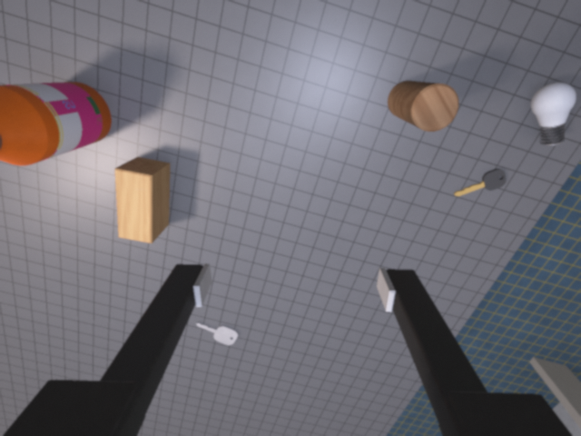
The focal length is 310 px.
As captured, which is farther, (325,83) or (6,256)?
(6,256)

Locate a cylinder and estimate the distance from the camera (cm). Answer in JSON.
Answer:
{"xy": [424, 104], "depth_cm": 20.8}

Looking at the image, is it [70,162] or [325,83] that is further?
[70,162]

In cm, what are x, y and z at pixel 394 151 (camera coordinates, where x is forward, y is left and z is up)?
(29.4, -9.7, 6.3)

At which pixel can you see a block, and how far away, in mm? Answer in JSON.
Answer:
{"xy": [142, 199], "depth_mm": 279}

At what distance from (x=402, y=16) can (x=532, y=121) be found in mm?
148

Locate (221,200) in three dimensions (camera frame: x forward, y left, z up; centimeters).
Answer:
(32.3, 7.2, 1.8)

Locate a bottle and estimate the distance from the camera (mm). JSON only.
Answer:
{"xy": [49, 120], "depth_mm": 222}

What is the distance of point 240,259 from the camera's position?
0.35m

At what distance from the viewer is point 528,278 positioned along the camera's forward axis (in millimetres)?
1274

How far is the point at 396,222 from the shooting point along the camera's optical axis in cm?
32.5

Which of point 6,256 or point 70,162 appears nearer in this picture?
point 70,162

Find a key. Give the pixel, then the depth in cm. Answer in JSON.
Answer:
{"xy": [487, 182], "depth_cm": 29.9}

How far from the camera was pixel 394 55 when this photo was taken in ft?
0.85

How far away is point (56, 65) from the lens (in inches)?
10.85

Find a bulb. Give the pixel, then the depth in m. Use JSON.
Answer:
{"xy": [553, 111], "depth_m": 0.249}

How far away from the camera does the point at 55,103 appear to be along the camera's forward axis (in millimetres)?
232

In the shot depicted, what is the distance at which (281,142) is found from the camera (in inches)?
11.62

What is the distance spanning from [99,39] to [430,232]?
35.6 cm

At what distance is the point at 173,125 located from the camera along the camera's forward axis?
0.29 meters

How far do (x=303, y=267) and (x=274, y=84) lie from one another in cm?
19.2

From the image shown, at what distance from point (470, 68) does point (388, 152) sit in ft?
0.30
